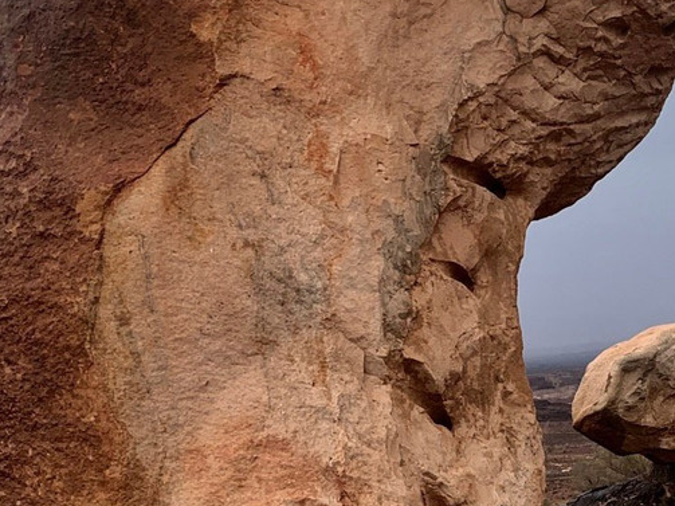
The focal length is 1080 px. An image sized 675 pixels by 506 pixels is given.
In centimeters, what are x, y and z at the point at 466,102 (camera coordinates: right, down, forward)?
(31, -36, 259)

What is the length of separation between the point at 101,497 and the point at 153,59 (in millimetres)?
903

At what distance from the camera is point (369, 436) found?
224cm

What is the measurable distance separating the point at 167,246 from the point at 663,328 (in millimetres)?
7235

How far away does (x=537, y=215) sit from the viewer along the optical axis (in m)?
3.13

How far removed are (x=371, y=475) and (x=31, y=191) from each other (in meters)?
0.90

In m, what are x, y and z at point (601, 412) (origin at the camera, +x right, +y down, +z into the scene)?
(2.09, 1.26, 8.43)

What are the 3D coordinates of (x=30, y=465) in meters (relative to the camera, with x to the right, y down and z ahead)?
(-0.60, 0.41, 2.13)

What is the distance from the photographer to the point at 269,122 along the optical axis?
2341mm

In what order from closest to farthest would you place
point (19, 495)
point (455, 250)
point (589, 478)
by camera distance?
1. point (19, 495)
2. point (455, 250)
3. point (589, 478)

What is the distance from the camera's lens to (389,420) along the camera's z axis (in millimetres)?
2303

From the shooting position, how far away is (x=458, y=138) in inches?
103

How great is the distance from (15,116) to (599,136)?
1.52 m

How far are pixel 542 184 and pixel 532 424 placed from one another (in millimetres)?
653

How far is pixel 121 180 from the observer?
7.31 feet

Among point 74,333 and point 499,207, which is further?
point 499,207

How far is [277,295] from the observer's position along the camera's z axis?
2.26 m

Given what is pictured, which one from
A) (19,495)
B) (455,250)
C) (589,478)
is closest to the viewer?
(19,495)

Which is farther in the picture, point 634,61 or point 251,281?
point 634,61

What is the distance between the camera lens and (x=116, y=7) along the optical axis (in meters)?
2.31

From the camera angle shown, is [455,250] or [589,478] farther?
[589,478]

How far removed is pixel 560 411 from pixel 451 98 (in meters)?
35.0

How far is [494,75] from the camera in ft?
8.54
